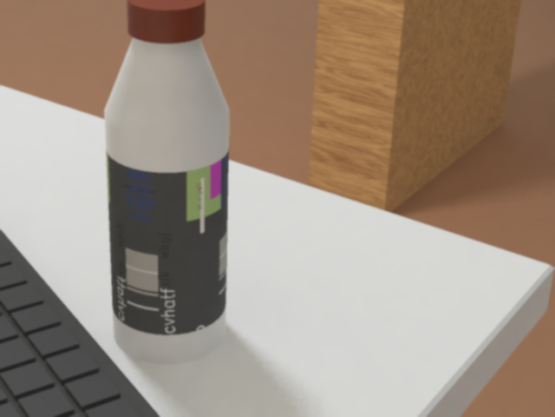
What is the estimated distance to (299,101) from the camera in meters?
2.600

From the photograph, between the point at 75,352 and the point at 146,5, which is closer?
the point at 146,5

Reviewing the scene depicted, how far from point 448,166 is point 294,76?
1.974ft

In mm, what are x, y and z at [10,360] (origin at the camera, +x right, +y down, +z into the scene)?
(-107, 61, 429)

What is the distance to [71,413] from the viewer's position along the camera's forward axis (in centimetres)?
40.4

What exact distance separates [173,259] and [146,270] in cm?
1.3

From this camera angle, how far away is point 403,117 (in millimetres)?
2023

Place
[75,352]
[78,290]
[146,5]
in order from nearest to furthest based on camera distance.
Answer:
[146,5] < [75,352] < [78,290]

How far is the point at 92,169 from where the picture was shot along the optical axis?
2.042 feet

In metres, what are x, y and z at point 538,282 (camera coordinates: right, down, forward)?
(0.129, 0.037, 0.532)

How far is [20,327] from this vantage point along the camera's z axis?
1.482 feet

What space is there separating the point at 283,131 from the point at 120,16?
2.983 feet

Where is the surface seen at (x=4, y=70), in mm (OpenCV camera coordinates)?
(-687, -346, 2704)

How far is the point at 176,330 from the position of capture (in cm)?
45.2

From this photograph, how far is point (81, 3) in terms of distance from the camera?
3.218m

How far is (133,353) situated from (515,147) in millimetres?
2045

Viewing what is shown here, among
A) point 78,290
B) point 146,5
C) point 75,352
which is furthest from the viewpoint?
point 78,290

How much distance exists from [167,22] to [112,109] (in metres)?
0.044

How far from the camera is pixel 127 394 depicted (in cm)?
41.8

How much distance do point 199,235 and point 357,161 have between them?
164.4cm

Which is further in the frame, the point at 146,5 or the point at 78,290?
the point at 78,290

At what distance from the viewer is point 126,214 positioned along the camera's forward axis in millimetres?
431
